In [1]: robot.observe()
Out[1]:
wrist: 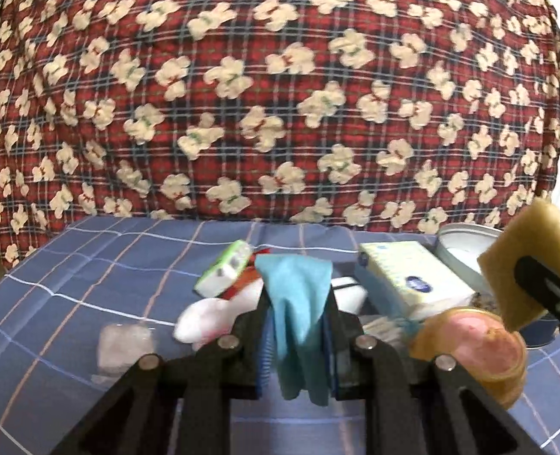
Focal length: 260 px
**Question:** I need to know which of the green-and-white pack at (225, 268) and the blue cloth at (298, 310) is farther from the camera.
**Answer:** The green-and-white pack

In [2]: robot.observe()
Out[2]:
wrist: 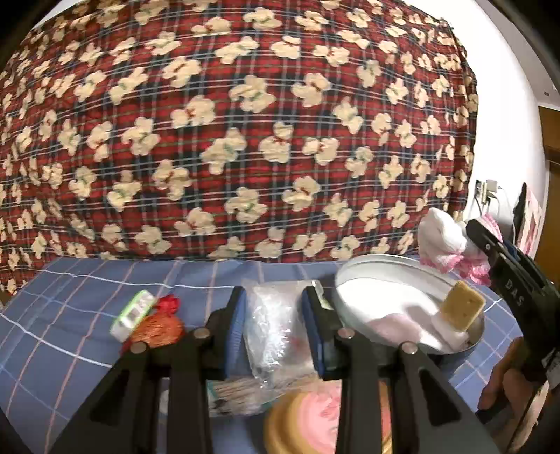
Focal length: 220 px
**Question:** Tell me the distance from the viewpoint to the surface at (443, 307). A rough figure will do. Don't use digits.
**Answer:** Two hundred thirty-eight millimetres

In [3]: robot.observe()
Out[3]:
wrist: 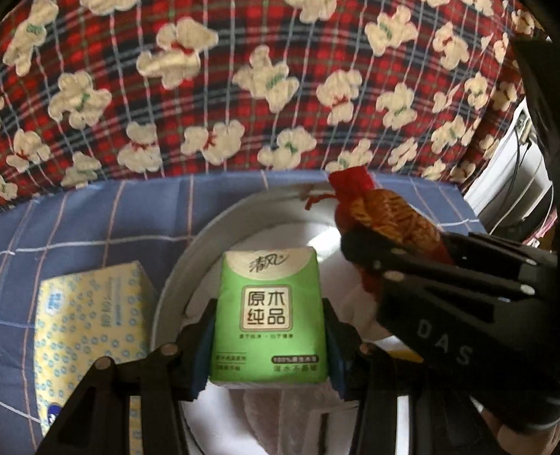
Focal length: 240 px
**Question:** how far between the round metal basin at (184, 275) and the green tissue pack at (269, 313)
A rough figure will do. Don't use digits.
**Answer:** Sixty-six millimetres

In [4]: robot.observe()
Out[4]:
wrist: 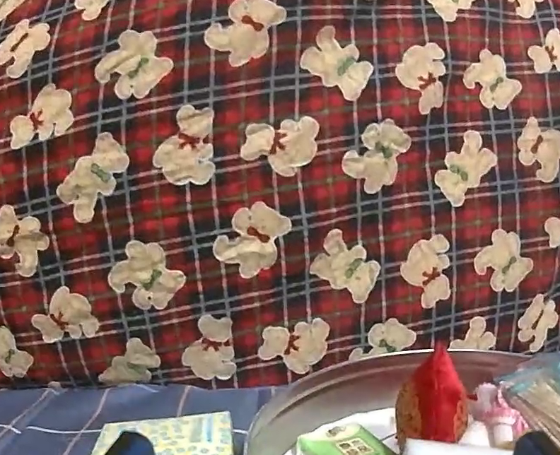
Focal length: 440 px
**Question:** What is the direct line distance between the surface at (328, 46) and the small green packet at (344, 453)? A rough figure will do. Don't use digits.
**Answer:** Three hundred sixty-seven millimetres

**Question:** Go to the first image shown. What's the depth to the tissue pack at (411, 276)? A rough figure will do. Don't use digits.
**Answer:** Two hundred forty-two millimetres

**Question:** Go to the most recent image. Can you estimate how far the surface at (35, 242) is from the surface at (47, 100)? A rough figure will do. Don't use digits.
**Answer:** One hundred forty-three millimetres

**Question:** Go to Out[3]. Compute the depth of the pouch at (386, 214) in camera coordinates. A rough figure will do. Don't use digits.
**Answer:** One hundred twenty millimetres

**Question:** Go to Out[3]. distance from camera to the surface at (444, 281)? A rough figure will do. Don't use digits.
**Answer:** Sixty-eight millimetres

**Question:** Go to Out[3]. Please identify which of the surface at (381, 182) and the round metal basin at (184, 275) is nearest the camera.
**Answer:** The round metal basin at (184, 275)

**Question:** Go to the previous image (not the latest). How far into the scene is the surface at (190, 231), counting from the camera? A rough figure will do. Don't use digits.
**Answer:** Two hundred eighteen millimetres

